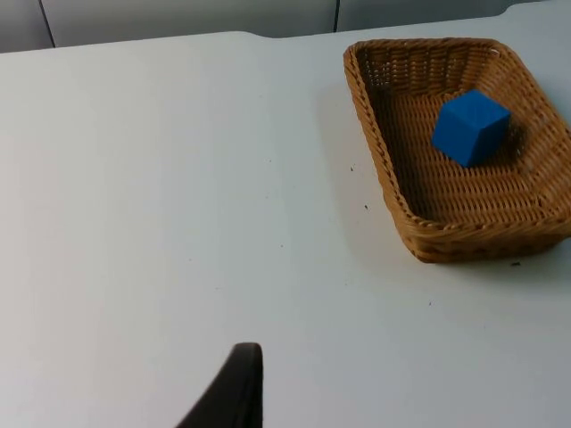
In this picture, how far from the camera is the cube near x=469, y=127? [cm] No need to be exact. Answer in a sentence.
The estimated depth of the cube near x=469, y=127 from the camera is 53 centimetres.

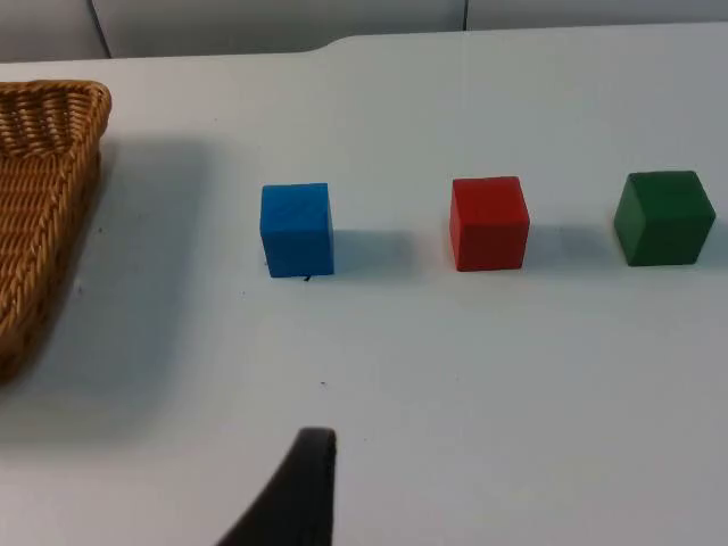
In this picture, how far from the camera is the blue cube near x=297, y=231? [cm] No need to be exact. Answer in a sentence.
The estimated depth of the blue cube near x=297, y=231 from the camera is 47 centimetres.

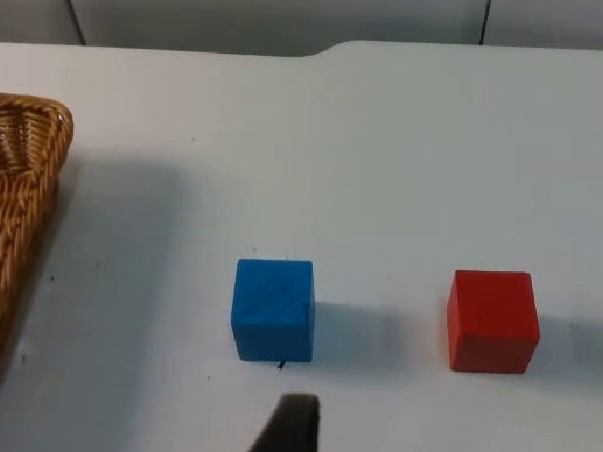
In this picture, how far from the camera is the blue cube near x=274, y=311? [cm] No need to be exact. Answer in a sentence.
The estimated depth of the blue cube near x=274, y=311 from the camera is 42 centimetres.

